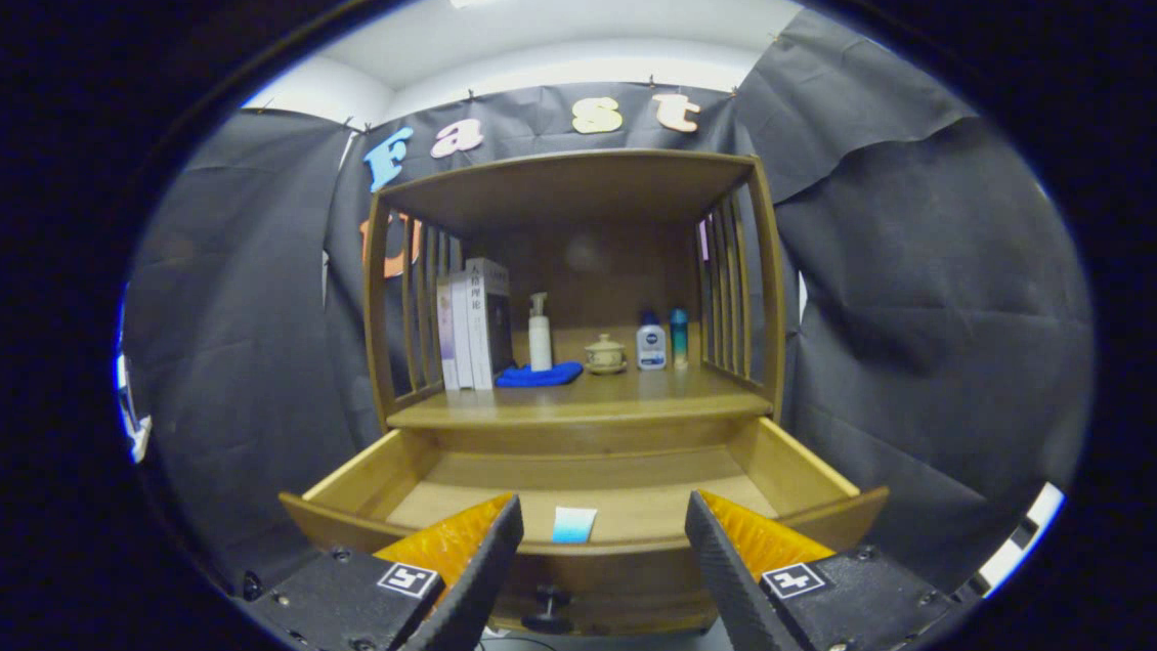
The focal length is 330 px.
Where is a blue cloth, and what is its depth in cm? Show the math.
Position in the image: (517, 377)
Opposite edges: (495, 381), (582, 371)
Size in the image = √((582 - 495)² + (381 - 371)²) = 88 px
Real size ≈ 16.8 cm
Depth = focal length × real size / size in the image = 330 × 16.8 / 88 = 63.0 cm
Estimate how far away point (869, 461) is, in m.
0.646
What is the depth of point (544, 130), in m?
0.879
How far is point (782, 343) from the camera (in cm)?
36.6
